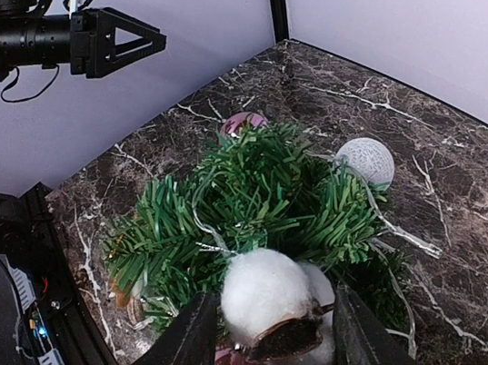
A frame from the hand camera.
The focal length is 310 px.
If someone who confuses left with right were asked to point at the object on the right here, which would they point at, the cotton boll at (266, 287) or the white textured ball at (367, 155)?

the cotton boll

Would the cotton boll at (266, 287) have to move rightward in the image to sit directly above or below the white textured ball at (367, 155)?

yes

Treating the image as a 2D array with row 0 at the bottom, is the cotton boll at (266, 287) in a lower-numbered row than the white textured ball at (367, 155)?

yes

